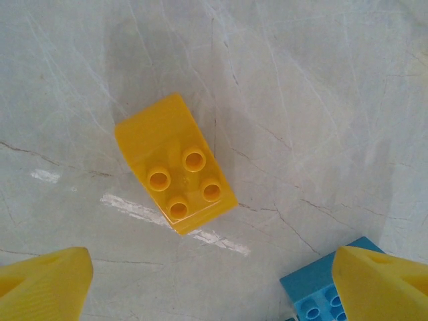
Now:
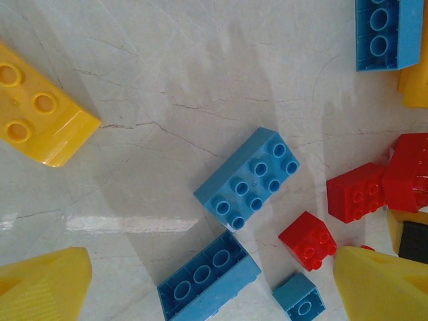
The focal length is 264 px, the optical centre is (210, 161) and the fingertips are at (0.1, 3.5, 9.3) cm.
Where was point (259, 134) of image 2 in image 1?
[360, 242]
